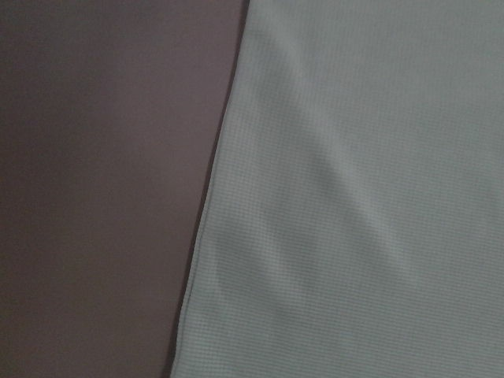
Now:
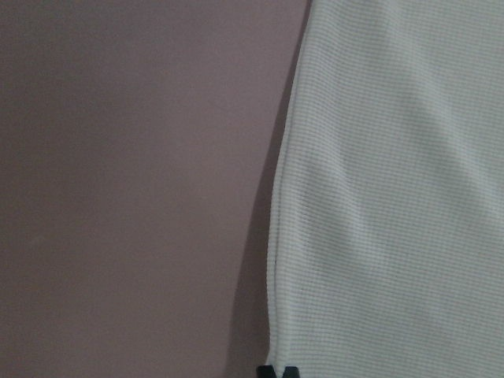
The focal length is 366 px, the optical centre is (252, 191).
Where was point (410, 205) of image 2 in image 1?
[323, 250]
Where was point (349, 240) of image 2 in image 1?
[270, 283]
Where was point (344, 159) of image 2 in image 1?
[265, 212]
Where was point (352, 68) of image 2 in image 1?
[271, 134]
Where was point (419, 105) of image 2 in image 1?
[328, 165]
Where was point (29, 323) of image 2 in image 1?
out of view
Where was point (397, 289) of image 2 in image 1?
[313, 325]
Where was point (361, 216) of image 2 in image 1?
[281, 261]
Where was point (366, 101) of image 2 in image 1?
[283, 161]
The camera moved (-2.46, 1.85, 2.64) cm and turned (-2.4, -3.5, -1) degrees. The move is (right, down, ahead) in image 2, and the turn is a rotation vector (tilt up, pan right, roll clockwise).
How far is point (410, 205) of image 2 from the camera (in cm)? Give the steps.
Match in image 1: (323, 250)
Lens distortion: small
Without the rotation = (323, 250) rotated by (2.4, 3.5, 1) degrees = (345, 236)
Parallax in x = 345 - 410 = -65 px
Pixels from centre = 345 - 252 = 93 px
Depth = (focal length × move right - pixels from centre × move ahead) / parallax = (366 × (-2.46) - 93 × 2.64) / (-65) = (-900.36 - 245.52) / (-65) = -1145.88 / (-65) = 17.6 cm
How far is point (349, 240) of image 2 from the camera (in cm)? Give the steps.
Match in image 1: (270, 283)
Lens distortion: small
Without the rotation = (270, 283) rotated by (2.4, 3.5, 1) degrees = (291, 268)
Parallax in x = 291 - 349 = -58 px
Pixels from centre = 291 - 252 = 39 px
Depth = (focal length × move right - pixels from centre × move ahead) / parallax = (366 × (-2.46) - 39 × 2.64) / (-58) = (-900.36 - 102.96) / (-58) = -1003.32 / (-58) = 17.3 cm
